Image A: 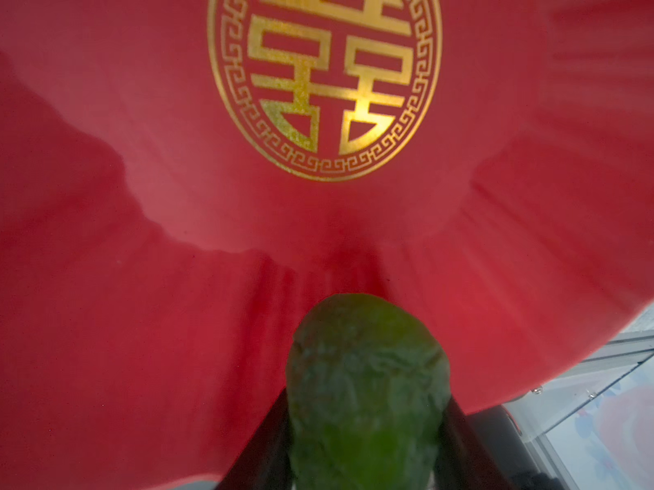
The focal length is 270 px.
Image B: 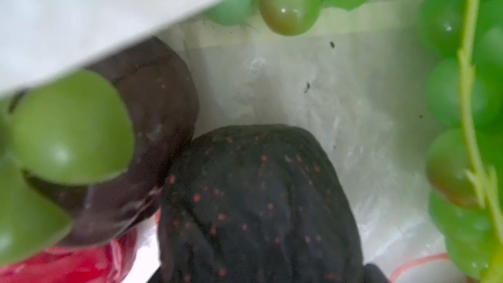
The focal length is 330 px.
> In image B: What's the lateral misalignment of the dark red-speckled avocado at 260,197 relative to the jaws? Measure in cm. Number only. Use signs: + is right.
-0.3
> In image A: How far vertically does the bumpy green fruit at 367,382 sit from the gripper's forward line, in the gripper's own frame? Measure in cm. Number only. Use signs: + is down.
-2.8
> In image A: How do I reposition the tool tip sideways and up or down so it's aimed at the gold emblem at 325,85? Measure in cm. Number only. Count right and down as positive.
(-1.2, -9.1)
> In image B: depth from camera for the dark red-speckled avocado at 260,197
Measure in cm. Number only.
7.3
